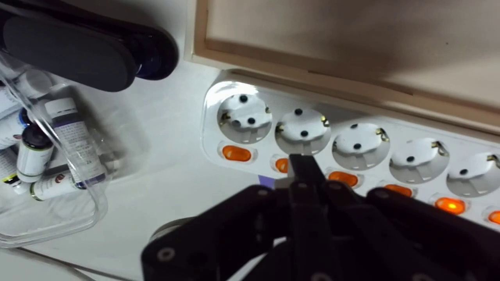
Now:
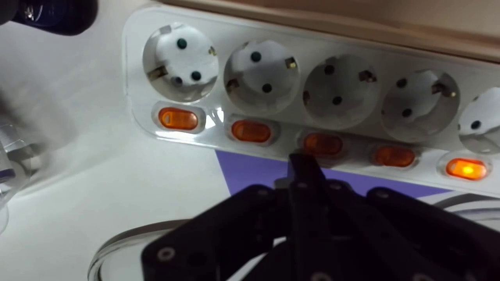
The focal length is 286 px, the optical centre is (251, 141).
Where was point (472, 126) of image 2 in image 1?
[461, 173]
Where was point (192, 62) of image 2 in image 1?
[249, 112]
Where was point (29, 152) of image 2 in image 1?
[111, 156]
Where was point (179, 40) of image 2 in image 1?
[241, 96]
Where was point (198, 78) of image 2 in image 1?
[253, 122]
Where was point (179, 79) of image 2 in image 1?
[237, 121]
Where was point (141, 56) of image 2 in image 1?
[216, 112]
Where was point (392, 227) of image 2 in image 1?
on the gripper
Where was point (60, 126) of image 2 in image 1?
[138, 140]
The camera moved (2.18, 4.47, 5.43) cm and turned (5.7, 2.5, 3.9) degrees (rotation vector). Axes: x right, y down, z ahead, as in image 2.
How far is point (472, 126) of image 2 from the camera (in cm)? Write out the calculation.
Match in image 1: (461, 173)
Lens distortion: small
Without the rotation = (461, 173) rotated by (-5.7, -2.5, -3.9) degrees = (448, 187)
Disparity in y = 187 − 126 = 61 px
Pixels from centre = 187 − 141 = 46 px
Depth = (focal length × move down − pixels from centre × move ahead) / disparity = (286 × 4.47 − 46 × 5.43) / 61 = (1278.42 − 249.78) / 61 = 1028.64 / 61 = 16.9 cm
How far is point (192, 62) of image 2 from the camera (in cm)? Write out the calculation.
Match in image 1: (249, 112)
Lens distortion: small
Without the rotation = (249, 112) rotated by (-5.7, -2.5, -3.9) degrees = (236, 141)
Disparity in y = 141 − 62 = 79 px
Pixels from centre = 141 − 141 = 0 px
Depth = (focal length × move down − pixels from centre × move ahead) / disparity = (286 × 4.47 − 0 × 5.43) / 79 = (1278.42 − 0) / 79 = 1278.42 / 79 = 16.2 cm
